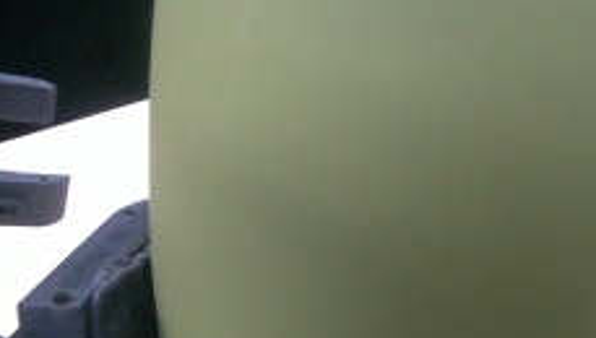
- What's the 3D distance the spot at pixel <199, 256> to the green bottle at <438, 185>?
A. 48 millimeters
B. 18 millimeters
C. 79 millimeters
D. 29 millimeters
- D.
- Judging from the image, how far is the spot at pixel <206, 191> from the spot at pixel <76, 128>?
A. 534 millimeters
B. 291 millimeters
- A.
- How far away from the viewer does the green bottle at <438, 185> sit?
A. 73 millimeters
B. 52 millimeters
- B.
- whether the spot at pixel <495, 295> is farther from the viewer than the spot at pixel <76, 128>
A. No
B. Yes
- A.
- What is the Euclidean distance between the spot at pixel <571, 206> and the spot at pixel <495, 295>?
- 11 millimeters.
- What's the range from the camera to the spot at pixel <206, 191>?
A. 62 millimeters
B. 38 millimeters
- A.
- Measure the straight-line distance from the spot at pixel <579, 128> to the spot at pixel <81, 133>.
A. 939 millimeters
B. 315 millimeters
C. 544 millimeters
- C.
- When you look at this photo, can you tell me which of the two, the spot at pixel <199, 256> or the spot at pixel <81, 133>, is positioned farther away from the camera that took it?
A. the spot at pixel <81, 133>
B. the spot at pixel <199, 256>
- A.
